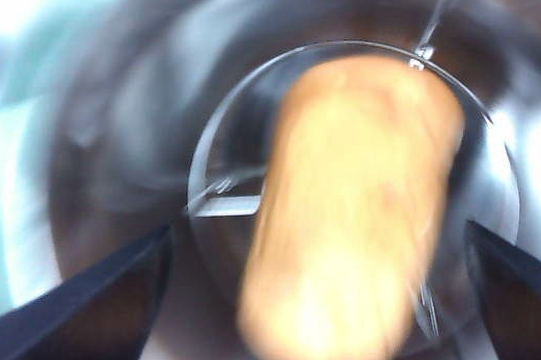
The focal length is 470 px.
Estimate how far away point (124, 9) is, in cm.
11.5
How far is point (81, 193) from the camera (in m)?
0.13
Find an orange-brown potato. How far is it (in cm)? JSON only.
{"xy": [347, 212], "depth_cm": 11.2}
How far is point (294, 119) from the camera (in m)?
0.12
